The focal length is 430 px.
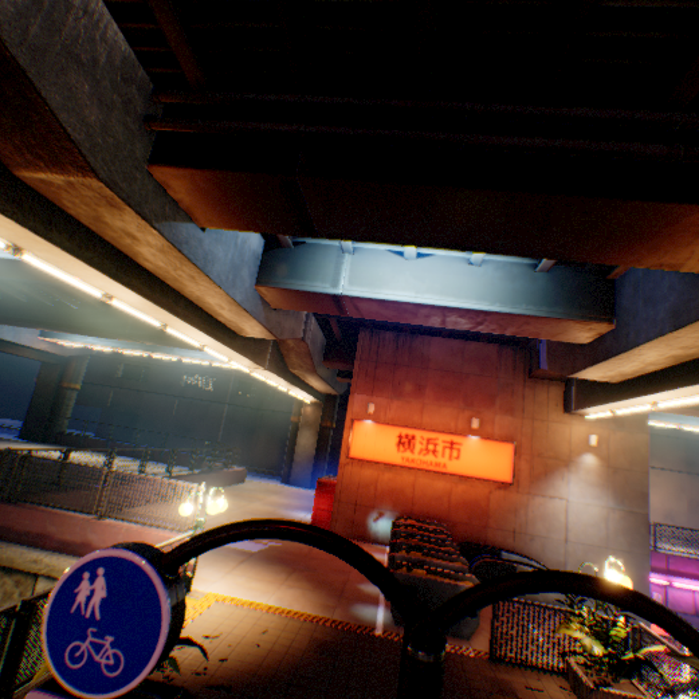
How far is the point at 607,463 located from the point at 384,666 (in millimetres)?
13506

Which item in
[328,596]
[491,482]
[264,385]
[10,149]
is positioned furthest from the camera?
[264,385]

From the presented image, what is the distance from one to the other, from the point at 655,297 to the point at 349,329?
47.9 feet

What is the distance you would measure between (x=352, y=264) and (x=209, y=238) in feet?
13.6

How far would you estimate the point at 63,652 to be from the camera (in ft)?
5.97

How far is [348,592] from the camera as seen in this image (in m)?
11.4

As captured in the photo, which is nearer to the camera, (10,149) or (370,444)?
(10,149)

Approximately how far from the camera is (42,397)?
115ft

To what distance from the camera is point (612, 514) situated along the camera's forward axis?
55.2 feet

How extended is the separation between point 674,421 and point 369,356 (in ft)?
65.1

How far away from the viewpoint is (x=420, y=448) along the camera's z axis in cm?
1797

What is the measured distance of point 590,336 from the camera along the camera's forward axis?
1209cm

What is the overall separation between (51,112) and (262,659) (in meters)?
8.73

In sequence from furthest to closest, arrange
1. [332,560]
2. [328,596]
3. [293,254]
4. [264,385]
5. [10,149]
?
[264,385] > [332,560] > [293,254] > [328,596] > [10,149]

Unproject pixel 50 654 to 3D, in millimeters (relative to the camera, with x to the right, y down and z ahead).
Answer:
(-1234, 1253, 1825)

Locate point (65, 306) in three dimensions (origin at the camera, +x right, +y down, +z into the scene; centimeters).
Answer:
(-1686, -259, 2557)

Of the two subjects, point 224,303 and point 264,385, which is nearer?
point 224,303

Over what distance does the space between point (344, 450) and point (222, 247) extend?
440 inches

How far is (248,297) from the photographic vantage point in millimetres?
11897

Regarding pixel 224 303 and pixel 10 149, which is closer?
pixel 10 149

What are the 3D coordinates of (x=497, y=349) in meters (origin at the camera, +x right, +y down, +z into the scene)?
(6.44, -0.03, 18.69)

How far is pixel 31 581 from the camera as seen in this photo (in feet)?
34.9

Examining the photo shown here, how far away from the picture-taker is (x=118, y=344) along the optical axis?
30.6 meters
